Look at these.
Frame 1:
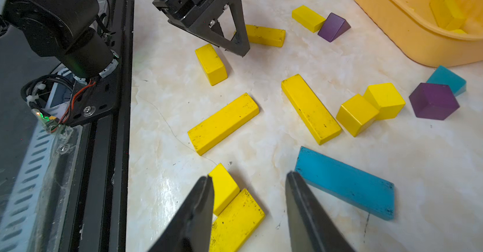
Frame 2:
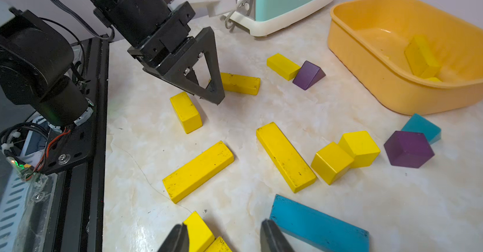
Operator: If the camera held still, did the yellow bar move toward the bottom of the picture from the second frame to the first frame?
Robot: no
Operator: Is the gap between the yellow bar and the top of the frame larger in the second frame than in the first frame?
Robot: yes
